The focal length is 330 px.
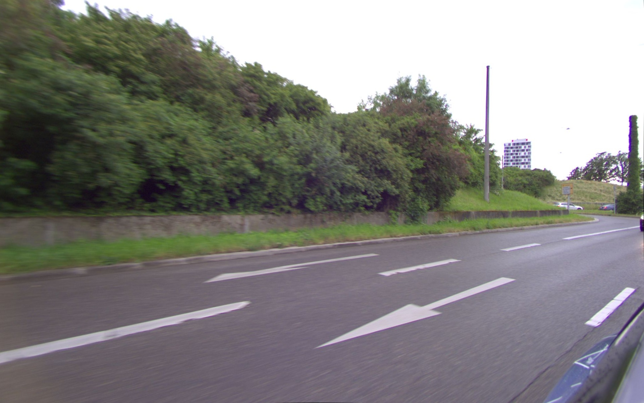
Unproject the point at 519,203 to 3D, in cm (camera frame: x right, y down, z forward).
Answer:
(1685, 43, 2782)

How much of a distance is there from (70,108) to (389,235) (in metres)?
9.93

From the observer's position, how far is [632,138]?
40935mm

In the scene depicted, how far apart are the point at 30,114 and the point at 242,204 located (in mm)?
5812

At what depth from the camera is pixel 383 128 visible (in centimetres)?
1640

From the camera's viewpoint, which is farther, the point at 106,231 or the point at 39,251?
the point at 106,231

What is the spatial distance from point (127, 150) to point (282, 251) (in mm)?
4695

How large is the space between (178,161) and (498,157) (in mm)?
27967

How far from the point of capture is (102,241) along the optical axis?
8.13 meters

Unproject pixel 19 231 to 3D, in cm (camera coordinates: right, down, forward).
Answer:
(-654, 72, 732)

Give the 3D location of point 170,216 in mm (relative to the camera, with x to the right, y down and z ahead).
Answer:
(-4145, 504, 9352)

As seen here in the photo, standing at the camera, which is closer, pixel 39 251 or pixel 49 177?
pixel 39 251

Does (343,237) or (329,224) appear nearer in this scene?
(343,237)

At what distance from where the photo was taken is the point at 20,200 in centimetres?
818

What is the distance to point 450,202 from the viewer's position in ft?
71.1

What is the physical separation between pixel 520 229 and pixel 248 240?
15.6 meters

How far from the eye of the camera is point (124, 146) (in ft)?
25.4

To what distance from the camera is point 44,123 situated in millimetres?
7719

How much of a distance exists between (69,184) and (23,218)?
44.3 inches

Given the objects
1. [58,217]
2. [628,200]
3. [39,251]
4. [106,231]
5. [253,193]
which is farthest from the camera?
[628,200]

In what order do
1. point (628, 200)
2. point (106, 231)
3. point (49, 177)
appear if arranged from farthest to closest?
point (628, 200)
point (49, 177)
point (106, 231)

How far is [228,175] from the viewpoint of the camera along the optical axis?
10342 millimetres

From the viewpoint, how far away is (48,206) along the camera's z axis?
8106mm
